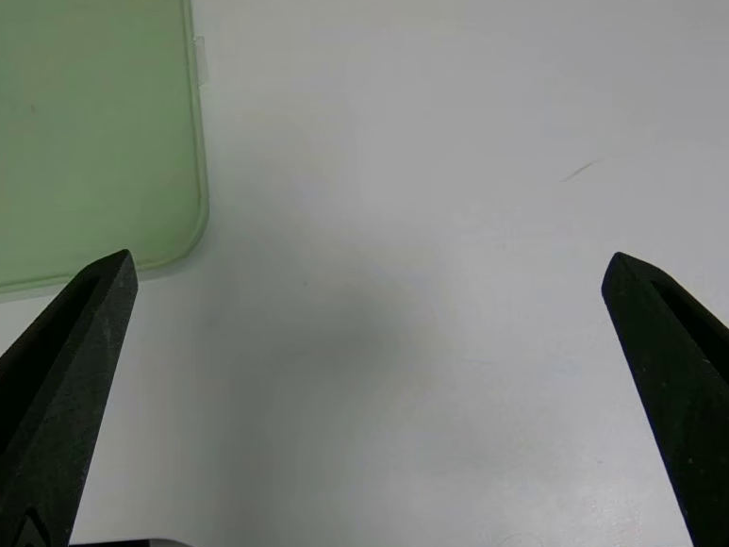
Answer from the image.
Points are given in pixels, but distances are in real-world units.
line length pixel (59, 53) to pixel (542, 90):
11.2 in
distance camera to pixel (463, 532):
11.9 in
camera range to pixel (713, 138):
12.7 in
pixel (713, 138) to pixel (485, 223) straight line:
4.7 in
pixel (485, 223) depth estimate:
12.8 in
